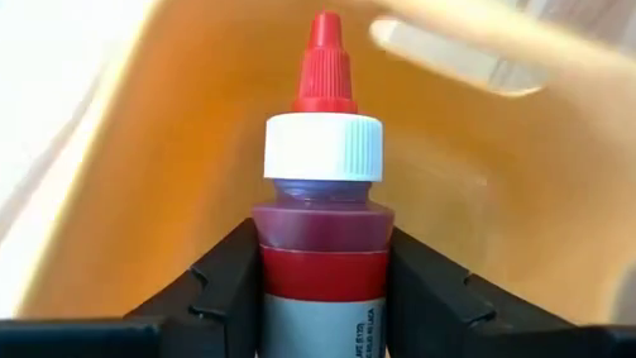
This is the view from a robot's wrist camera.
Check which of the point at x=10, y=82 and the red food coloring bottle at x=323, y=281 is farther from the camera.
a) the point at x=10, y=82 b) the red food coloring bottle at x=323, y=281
a)
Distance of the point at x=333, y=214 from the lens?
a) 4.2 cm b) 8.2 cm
b)
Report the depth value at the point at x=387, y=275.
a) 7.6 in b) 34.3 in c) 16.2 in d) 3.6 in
d)
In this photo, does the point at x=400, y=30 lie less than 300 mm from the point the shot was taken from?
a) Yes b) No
a)
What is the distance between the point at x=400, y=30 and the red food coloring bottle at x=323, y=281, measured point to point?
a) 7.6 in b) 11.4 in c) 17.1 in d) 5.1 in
d)
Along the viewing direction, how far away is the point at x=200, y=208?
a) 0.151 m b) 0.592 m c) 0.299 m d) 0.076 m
a)
